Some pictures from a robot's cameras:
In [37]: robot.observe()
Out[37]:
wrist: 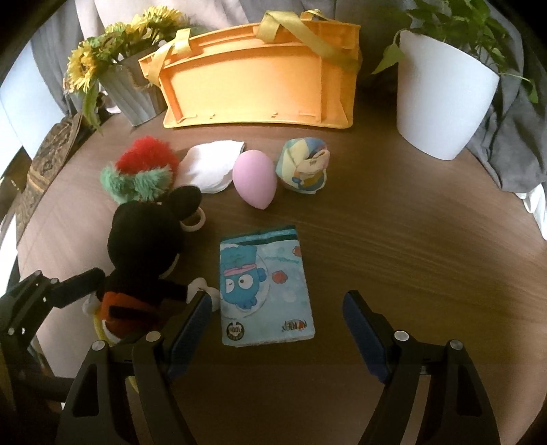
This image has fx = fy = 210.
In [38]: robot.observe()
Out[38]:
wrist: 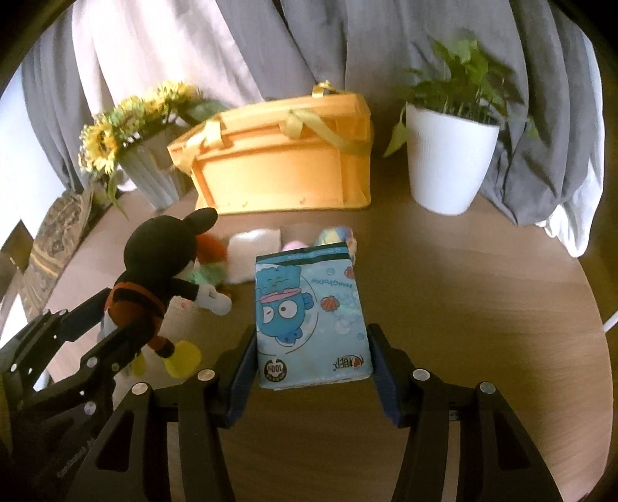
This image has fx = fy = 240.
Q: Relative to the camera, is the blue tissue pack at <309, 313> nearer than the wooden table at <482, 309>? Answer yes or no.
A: yes
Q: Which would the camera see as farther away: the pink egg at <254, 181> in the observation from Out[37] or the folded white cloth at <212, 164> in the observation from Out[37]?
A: the folded white cloth
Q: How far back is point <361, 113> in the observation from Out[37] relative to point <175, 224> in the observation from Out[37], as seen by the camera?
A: 129 millimeters
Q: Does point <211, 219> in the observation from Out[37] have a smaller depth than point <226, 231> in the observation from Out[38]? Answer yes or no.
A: yes
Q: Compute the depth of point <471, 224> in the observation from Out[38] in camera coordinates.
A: 300 millimeters
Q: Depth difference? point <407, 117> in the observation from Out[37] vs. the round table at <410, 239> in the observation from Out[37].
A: 52 millimeters
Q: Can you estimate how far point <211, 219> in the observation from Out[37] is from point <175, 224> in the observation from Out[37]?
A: 44 millimeters
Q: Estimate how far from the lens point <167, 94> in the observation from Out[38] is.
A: 296 millimeters
